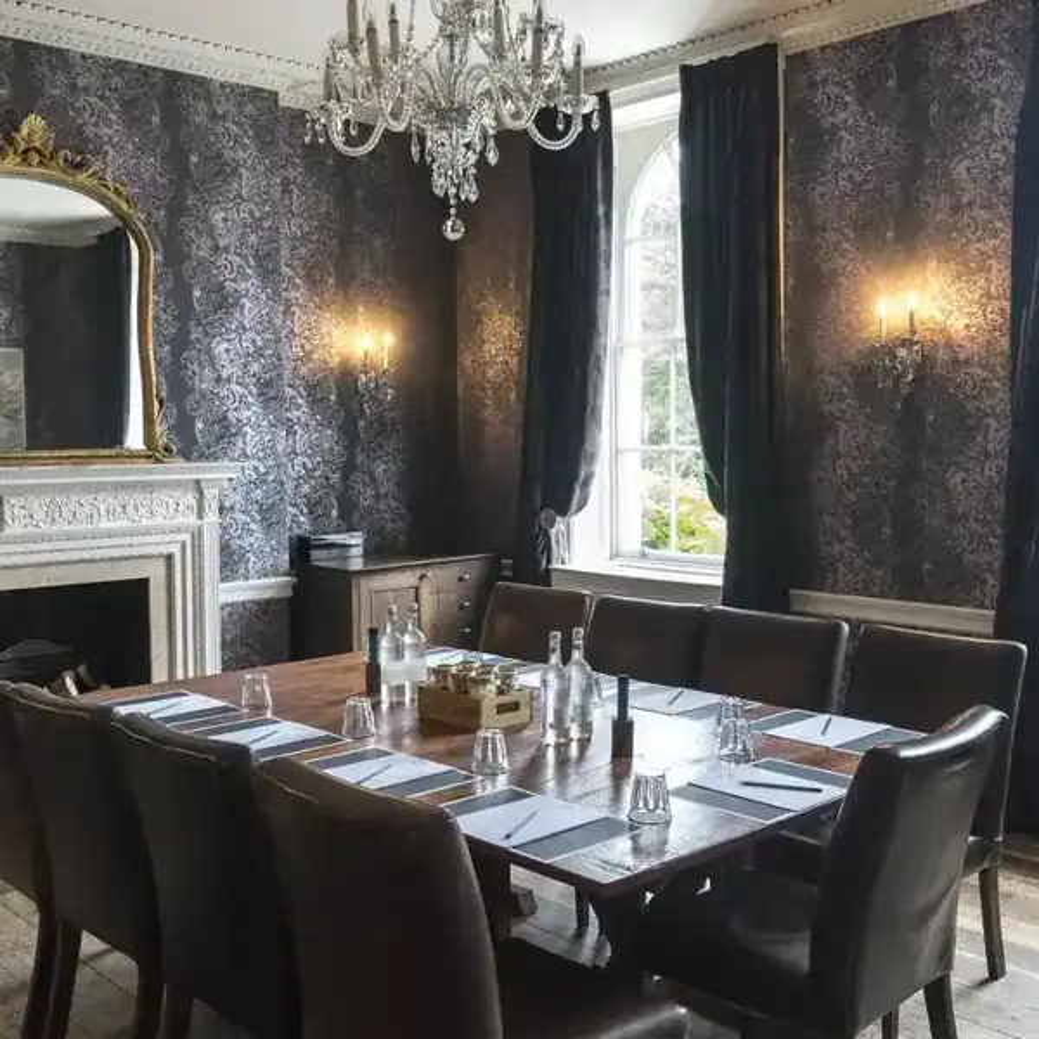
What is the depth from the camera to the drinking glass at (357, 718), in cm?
293.8
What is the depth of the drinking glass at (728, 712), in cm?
284.2
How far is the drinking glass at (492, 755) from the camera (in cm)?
260.5
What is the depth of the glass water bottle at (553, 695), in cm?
288.5
